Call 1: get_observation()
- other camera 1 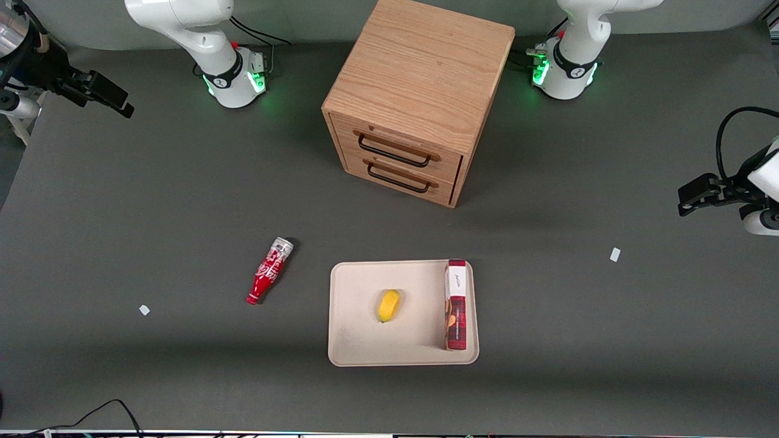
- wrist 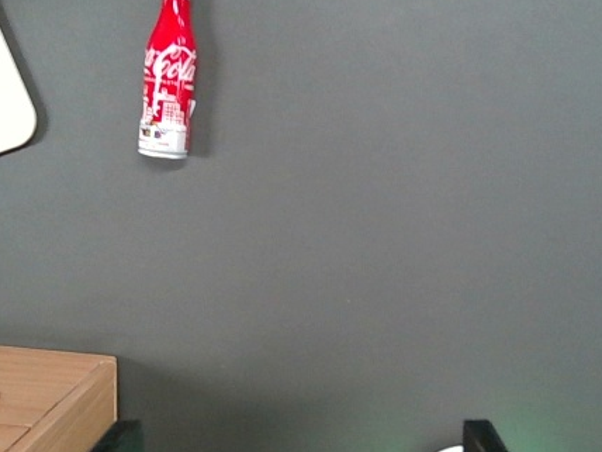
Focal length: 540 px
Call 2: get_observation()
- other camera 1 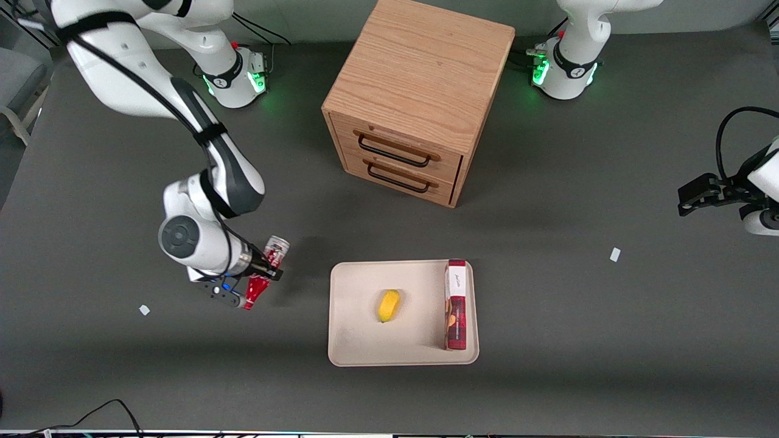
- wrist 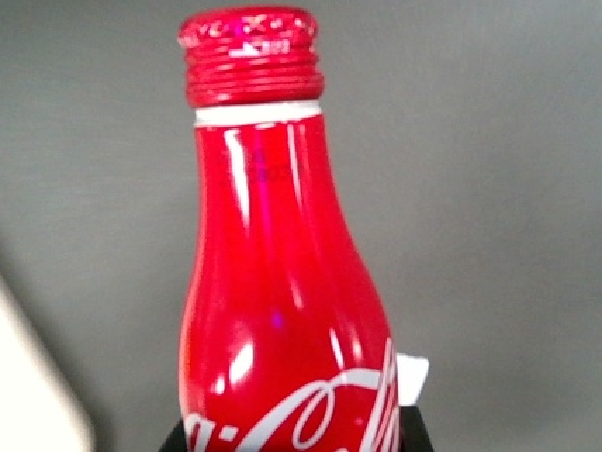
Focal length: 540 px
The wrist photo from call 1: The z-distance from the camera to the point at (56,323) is 26.5 inches.
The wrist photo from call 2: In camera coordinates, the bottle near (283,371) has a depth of 4.3 inches.
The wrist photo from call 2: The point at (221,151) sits 4.4 inches from the camera.
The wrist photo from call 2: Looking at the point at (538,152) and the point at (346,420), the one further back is the point at (538,152).
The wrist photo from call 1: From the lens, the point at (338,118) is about 23.8 inches away.
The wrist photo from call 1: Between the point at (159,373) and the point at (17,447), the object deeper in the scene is the point at (159,373).
